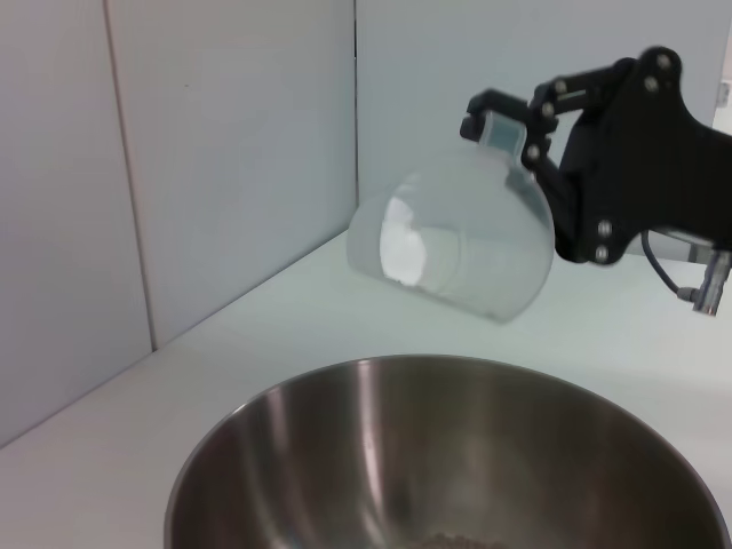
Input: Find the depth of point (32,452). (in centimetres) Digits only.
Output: 45.8
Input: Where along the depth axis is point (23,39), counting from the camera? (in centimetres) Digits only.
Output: 42.0
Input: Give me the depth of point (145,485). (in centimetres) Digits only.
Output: 42.7
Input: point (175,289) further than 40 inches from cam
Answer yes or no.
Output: no
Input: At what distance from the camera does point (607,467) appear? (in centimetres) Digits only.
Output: 34.4
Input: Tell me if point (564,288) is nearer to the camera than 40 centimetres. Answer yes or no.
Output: no
